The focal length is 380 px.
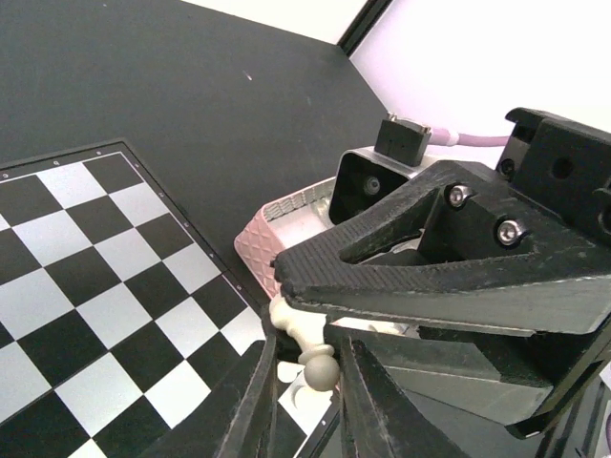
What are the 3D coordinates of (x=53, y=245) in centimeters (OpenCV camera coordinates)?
(-15.7, 0.9, 23.0)

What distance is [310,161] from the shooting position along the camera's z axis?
1.534 ft

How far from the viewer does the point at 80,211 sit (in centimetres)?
25.2

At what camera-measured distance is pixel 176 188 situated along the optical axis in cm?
32.6

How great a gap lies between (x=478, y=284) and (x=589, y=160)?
5.1 cm

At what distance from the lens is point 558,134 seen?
0.355ft

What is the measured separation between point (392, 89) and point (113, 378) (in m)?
0.724

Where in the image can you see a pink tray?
(277, 229)

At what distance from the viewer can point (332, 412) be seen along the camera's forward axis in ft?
0.189

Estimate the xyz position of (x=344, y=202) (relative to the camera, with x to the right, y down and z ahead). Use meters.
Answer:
(0.018, -0.014, 0.189)

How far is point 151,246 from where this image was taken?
0.267m

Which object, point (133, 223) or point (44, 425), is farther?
point (133, 223)

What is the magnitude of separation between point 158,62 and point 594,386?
750mm

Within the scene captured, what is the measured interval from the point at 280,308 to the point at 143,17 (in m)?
0.478

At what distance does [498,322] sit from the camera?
0.291 ft

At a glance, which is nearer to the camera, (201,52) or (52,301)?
(52,301)

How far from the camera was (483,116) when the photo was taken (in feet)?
2.134

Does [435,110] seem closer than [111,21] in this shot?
No
